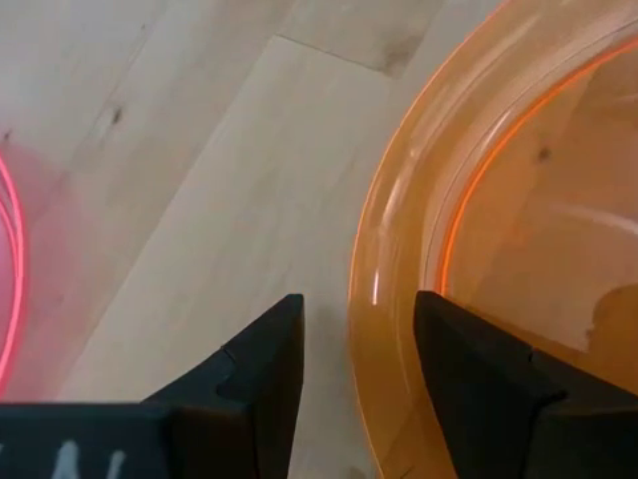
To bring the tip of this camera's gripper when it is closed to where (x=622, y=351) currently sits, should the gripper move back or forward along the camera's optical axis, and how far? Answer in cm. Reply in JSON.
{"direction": "back", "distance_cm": 2.1}

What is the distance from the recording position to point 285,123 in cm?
12.3

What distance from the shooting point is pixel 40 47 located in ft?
0.509

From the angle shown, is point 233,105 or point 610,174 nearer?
point 610,174

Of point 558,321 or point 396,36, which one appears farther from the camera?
point 396,36

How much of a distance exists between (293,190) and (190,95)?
0.156ft

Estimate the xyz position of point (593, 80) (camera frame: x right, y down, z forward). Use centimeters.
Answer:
(6.4, -3.7, 10.1)

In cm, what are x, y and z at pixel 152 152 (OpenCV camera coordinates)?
(-5.1, -2.6, 13.1)

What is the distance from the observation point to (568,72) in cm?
10.2

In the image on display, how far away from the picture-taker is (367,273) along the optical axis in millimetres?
106

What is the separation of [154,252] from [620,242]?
0.116 metres

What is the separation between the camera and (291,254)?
11.3 cm

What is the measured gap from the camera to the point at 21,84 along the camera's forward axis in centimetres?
15.3

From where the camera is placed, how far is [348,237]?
0.109 meters

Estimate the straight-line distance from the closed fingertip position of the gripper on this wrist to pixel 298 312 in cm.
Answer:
2.2

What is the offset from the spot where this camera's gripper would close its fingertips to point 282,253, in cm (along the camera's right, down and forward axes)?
(-2.0, -1.6, 0.4)

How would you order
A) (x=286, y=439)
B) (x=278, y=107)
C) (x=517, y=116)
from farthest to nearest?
1. (x=278, y=107)
2. (x=517, y=116)
3. (x=286, y=439)

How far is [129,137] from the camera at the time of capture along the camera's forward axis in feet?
0.441

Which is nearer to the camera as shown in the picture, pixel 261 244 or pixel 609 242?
pixel 609 242

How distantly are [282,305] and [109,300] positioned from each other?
5.9cm

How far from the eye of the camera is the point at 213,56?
0.134m

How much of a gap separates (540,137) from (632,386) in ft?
0.188

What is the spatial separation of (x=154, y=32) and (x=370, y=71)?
0.250 feet

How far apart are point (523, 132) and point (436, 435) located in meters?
0.074

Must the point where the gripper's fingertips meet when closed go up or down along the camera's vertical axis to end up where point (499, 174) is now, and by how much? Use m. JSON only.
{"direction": "up", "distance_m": 0.035}

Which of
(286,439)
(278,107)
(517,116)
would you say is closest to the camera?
(286,439)

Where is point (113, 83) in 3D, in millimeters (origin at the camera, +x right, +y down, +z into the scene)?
(-68, -51, 141)
